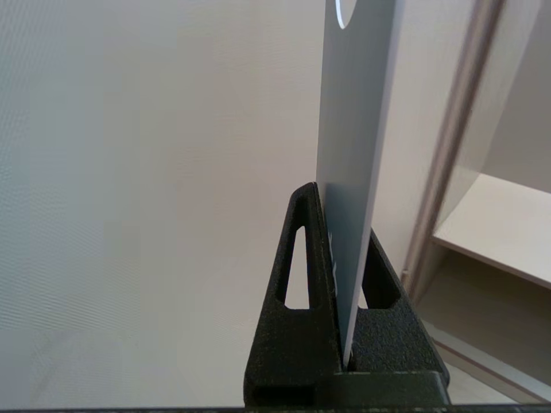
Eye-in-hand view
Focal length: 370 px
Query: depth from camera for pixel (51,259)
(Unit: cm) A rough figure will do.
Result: 19 centimetres
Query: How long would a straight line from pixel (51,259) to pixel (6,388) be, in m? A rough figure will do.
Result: 0.07 metres
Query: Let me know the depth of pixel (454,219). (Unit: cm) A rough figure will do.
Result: 98 centimetres
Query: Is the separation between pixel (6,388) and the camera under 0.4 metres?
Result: yes
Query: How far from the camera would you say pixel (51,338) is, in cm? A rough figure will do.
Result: 21 centimetres
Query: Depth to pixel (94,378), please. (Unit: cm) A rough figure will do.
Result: 24 centimetres
